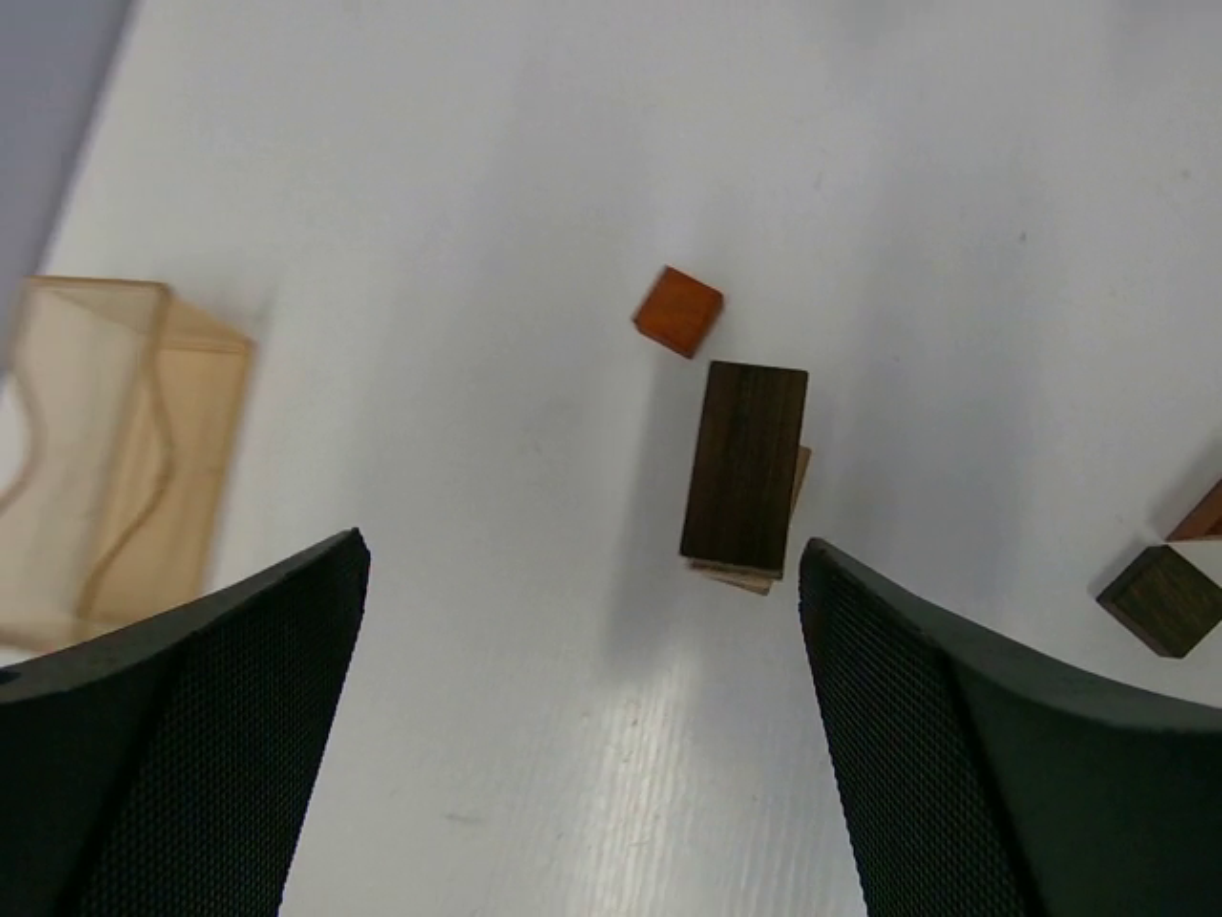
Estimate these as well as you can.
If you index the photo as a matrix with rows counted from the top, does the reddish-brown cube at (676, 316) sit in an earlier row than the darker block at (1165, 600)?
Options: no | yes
yes
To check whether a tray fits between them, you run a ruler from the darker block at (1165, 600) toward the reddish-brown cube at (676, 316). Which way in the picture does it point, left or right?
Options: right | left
left
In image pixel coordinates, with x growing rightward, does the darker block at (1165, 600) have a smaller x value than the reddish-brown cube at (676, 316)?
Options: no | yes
no
